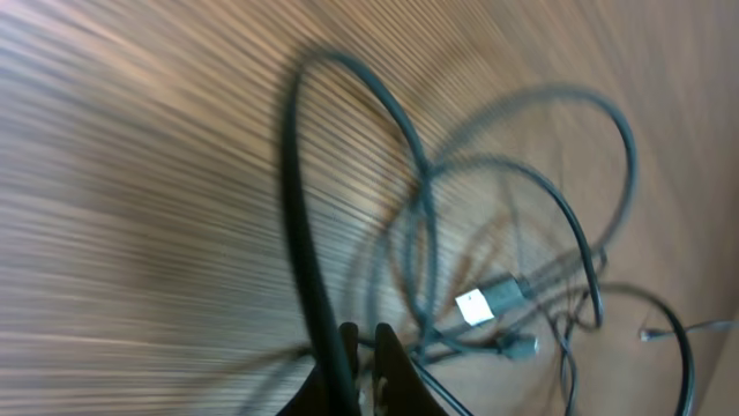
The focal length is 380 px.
Prompt: Work out how far the surface at (413,123) is from the camera's viewpoint. (Unit: centimetres) Just the number.
Response: 14.3

Prompt: how far apart the surface at (24,244) and the surface at (567,195)
(Unit: centimetres) Just the number.
Response: 24.7

Prompt: What depth does the camera see the surface at (703,183) at? (Unit: centimetres) Just the number.
Response: 41.4

Prompt: Of the surface at (360,312) and the surface at (24,244), which has the smaller depth?
Response: surface at (24,244)

Prompt: Compare the depth of the surface at (219,372) and the surface at (567,195). Which is farther?
Response: surface at (567,195)

Prompt: How far does the surface at (52,198) lie from the point of view of this shot? (Unit: centimetres) Just the number.
Response: 8.4

